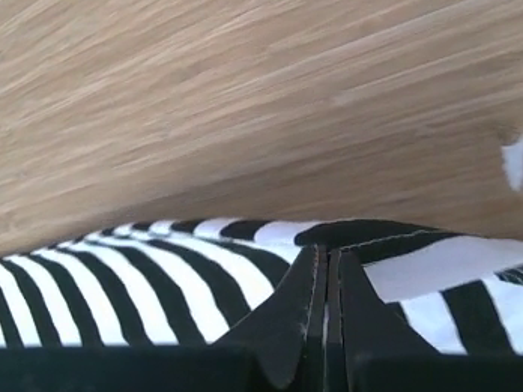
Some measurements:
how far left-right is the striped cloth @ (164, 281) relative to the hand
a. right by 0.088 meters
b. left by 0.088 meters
b
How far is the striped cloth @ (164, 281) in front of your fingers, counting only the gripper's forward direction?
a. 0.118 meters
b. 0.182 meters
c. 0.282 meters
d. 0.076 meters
d
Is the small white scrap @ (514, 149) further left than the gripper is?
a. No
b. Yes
a
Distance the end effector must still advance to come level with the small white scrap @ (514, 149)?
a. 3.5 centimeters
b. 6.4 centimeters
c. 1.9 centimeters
b
